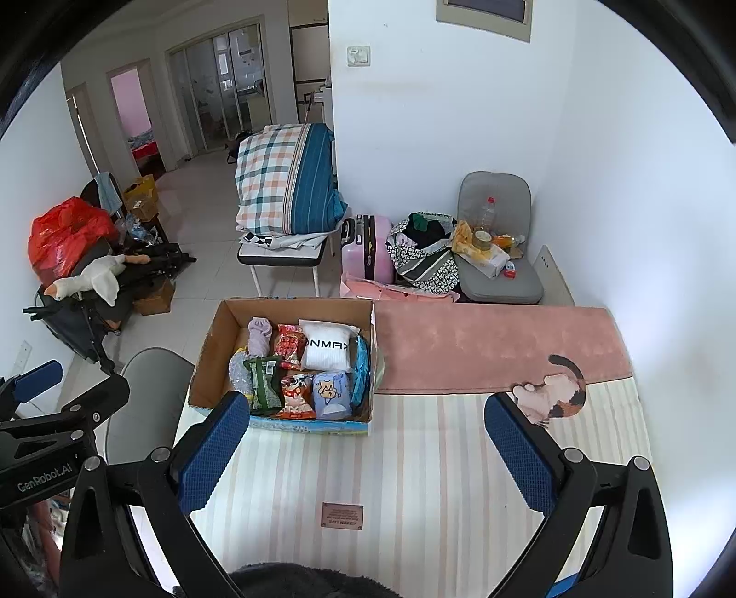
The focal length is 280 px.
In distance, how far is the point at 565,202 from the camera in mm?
924

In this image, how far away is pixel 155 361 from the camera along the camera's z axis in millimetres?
530

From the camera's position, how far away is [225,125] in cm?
337.0

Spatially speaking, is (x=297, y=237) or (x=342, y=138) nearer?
(x=342, y=138)

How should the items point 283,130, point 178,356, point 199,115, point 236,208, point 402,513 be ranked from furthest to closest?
point 199,115, point 236,208, point 283,130, point 178,356, point 402,513

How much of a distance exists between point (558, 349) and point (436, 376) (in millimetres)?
361

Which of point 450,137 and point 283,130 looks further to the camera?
point 283,130

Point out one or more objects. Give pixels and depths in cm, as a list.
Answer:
- cat-shaped soft mat (554,391): 55.3 cm
- pink cloth (497,349): 63.0 cm

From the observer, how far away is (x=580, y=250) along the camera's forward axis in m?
0.866

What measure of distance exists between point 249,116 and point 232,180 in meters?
1.473

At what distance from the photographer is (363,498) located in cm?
44.3

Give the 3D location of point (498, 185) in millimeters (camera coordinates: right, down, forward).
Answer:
(624, -596, 1128)

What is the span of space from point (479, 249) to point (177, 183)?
3.924 meters

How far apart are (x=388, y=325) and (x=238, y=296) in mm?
1366

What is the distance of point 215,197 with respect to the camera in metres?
2.597

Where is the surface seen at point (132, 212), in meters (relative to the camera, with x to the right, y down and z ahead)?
(-1.783, -0.767, 1.531)

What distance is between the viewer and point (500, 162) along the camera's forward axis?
1.073 meters

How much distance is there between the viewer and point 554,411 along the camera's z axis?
52.4 cm
